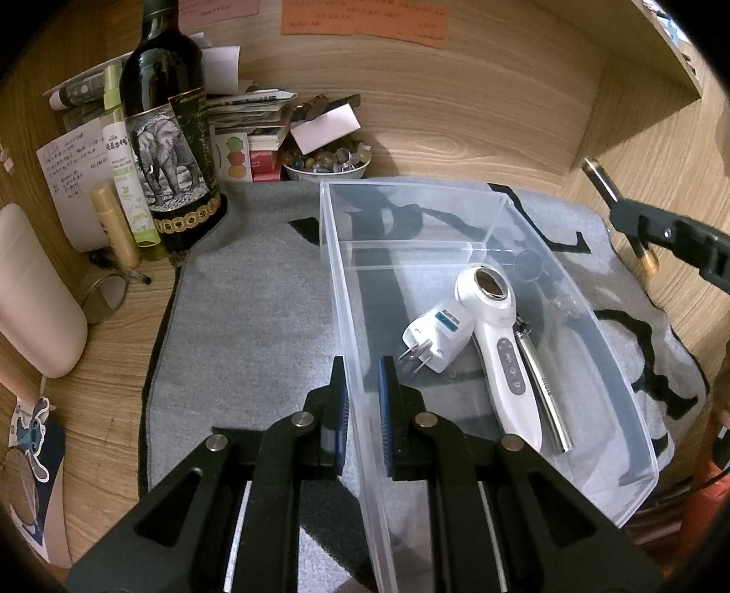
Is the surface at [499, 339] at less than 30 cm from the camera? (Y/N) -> Y
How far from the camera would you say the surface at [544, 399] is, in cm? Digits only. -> 16.1
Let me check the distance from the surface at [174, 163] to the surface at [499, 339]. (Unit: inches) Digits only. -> 10.6
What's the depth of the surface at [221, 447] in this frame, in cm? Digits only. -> 6.0
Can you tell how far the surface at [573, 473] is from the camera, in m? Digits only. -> 0.134
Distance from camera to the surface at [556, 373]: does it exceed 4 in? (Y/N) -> Y
